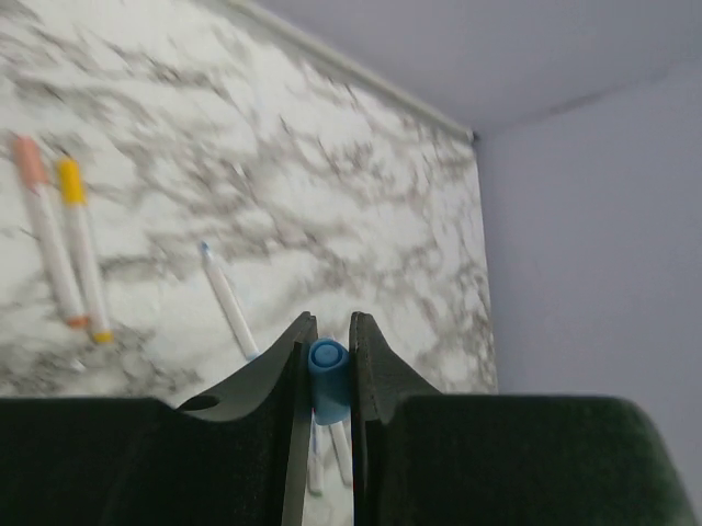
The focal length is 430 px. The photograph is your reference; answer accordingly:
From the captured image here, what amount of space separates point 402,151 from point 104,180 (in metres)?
0.399

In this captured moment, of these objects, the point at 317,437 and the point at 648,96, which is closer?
the point at 317,437

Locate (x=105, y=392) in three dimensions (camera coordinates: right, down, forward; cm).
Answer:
(-16.9, 8.4, 28.9)

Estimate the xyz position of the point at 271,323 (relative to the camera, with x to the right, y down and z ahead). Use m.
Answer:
(-0.077, 0.051, 0.399)

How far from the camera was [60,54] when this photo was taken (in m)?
0.291

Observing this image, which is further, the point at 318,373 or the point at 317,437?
the point at 317,437

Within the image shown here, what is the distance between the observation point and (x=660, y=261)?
0.636 meters

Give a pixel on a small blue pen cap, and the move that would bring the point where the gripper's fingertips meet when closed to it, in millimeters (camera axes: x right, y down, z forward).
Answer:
(327,378), offset (0, 11, -32)

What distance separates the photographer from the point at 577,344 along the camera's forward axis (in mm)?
704

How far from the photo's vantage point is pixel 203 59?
0.376 metres

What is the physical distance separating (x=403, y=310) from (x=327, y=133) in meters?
0.240

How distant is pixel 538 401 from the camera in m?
0.034

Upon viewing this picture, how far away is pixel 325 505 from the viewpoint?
0.424m

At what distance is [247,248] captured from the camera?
38.9cm

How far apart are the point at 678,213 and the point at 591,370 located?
0.271 m

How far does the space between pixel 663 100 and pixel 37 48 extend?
77.4 centimetres

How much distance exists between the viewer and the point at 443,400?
0.111 ft

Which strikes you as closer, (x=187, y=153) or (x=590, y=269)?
(x=187, y=153)
